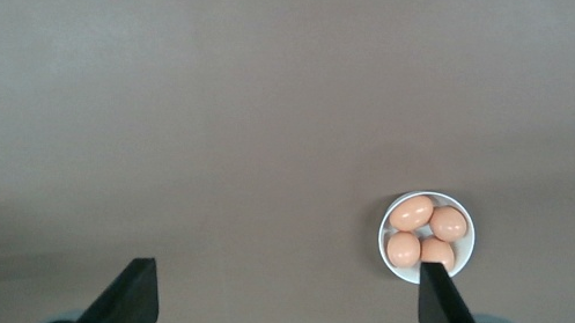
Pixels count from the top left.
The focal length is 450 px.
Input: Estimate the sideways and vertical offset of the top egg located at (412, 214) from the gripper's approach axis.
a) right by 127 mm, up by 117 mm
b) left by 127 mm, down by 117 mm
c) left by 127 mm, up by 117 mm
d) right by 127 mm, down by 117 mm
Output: d) right by 127 mm, down by 117 mm
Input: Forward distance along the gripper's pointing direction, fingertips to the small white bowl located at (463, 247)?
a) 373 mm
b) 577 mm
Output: a) 373 mm
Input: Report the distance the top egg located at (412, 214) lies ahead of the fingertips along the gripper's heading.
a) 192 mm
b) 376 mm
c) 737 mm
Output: b) 376 mm
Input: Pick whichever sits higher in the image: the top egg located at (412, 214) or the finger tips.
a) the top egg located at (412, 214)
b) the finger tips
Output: a) the top egg located at (412, 214)
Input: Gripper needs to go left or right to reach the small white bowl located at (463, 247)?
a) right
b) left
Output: a) right
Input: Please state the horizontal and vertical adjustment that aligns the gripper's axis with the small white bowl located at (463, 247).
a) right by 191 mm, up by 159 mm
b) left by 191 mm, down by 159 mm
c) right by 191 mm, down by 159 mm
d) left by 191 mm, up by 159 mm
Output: c) right by 191 mm, down by 159 mm
